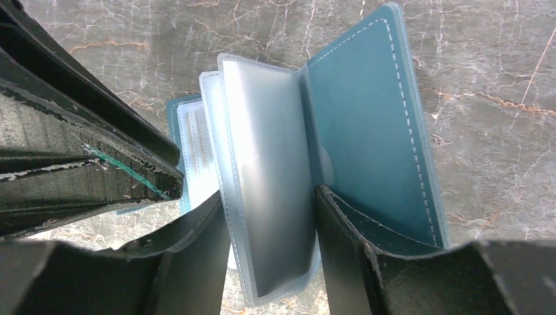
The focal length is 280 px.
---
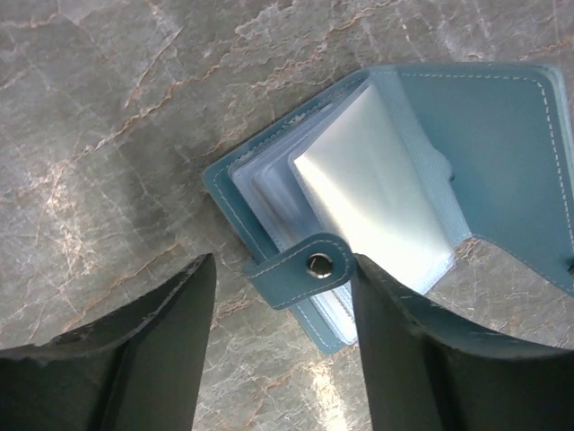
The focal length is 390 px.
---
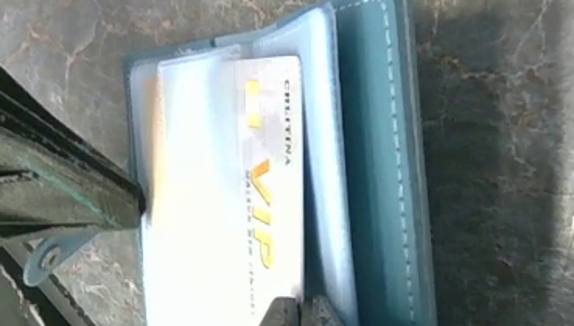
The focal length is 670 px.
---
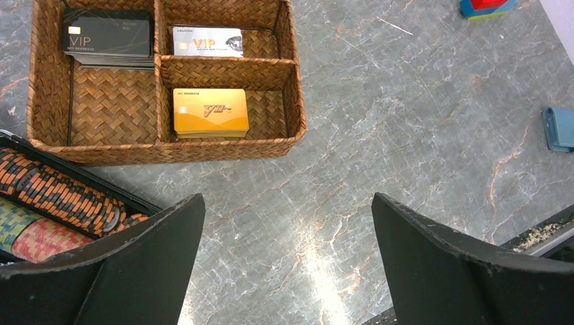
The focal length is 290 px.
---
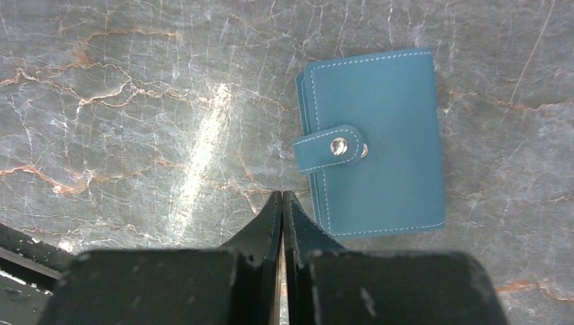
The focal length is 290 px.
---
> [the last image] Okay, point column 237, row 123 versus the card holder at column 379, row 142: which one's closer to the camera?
the card holder at column 379, row 142
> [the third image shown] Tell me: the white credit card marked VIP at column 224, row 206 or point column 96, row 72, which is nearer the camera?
the white credit card marked VIP at column 224, row 206
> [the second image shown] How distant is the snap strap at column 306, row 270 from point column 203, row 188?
56 mm
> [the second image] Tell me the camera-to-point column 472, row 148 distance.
142 mm
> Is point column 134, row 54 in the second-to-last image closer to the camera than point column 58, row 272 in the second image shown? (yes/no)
no
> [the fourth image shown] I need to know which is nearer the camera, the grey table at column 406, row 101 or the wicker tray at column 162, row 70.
the wicker tray
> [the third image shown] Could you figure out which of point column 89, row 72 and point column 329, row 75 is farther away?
point column 89, row 72
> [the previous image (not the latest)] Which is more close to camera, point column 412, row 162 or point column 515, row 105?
point column 412, row 162
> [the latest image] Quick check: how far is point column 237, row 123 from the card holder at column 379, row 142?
89 mm
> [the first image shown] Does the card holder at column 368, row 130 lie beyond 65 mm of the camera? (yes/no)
yes
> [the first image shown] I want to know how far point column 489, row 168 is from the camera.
138 mm
